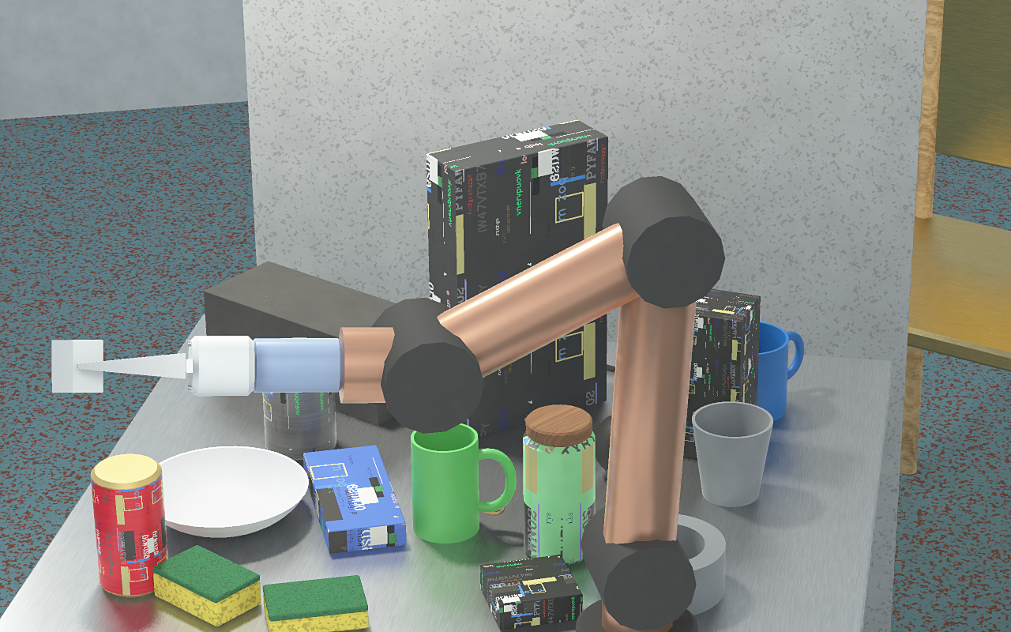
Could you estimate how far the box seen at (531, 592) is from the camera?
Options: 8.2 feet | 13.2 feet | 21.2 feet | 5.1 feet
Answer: 8.2 feet
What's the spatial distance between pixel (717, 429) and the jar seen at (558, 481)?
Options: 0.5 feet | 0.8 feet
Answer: 0.8 feet
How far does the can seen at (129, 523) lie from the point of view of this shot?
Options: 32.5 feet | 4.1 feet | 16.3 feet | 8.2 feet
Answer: 8.2 feet
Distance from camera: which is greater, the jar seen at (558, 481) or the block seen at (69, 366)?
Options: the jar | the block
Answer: the jar
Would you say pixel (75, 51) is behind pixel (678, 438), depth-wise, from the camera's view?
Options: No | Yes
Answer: Yes
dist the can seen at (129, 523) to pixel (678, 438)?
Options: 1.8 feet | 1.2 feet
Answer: 1.8 feet
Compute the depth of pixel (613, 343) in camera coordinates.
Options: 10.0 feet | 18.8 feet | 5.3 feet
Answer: 10.0 feet
